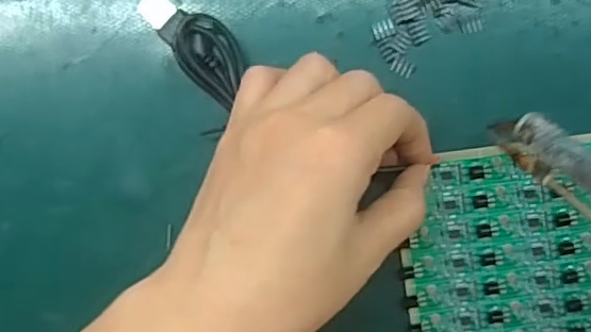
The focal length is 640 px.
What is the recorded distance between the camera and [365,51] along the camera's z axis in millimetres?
285

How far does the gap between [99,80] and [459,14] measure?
0.16 meters

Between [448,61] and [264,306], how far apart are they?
0.462ft

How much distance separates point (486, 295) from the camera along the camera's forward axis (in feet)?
0.91

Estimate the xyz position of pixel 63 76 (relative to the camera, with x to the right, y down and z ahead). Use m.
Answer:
(-0.095, -0.038, 0.295)

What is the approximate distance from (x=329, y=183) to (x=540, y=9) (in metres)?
0.14

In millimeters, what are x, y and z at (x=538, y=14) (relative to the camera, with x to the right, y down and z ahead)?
(111, -69, 277)

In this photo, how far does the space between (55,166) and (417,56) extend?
0.16 meters

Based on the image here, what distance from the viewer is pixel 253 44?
286 mm

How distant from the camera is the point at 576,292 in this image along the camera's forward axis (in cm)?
27.4

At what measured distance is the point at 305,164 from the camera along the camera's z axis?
0.701ft

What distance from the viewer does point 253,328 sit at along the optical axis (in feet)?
0.70

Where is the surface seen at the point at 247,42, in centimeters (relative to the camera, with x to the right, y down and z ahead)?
(-1.8, -5.3, 28.6)

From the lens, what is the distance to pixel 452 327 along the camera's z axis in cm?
28.0

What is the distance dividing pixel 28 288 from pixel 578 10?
0.27 meters

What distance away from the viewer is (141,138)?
291 mm

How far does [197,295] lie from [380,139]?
0.08m

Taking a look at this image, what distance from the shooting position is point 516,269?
0.912 feet
